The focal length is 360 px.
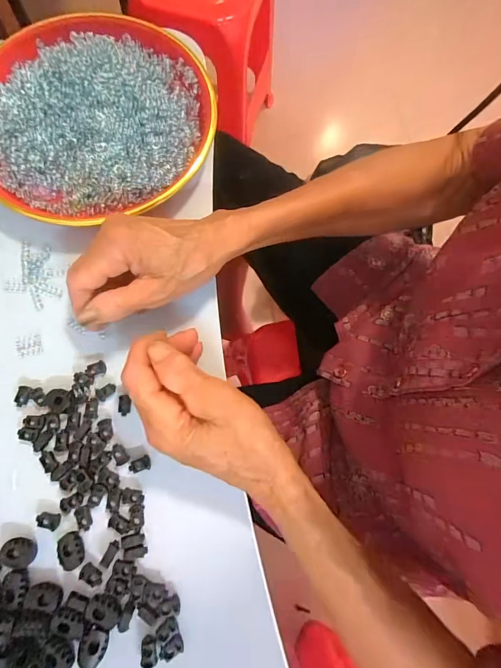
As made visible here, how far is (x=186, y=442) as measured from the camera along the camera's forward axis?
0.212 meters

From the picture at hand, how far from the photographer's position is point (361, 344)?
0.360m

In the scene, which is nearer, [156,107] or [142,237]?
[142,237]

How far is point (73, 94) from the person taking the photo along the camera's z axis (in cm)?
28.3

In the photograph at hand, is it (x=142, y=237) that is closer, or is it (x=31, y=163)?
(x=142, y=237)

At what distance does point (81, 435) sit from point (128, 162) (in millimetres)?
227

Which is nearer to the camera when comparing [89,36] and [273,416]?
[89,36]

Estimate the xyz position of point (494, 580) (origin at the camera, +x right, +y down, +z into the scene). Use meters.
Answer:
(0.123, 0.124, 0.207)

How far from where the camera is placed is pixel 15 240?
0.943 feet

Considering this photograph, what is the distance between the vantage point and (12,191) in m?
0.284

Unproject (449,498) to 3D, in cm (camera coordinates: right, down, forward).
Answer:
(11.7, 9.6, 23.6)

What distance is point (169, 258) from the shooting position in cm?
23.8

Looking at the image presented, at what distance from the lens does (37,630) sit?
22.7 cm

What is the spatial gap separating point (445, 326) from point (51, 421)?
29.1 cm

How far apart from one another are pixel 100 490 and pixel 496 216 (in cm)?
33.5

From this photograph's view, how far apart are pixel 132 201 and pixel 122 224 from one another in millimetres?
83

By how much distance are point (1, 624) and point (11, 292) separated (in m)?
0.225

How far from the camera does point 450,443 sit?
0.235 metres

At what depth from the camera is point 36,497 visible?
25.2 centimetres

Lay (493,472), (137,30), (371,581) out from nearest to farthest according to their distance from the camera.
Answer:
(493,472), (371,581), (137,30)

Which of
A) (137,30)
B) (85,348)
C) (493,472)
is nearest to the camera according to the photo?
(493,472)

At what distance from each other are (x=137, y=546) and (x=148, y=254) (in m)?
0.197

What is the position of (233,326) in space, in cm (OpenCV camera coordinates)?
(-3.6, -1.9, 67.4)
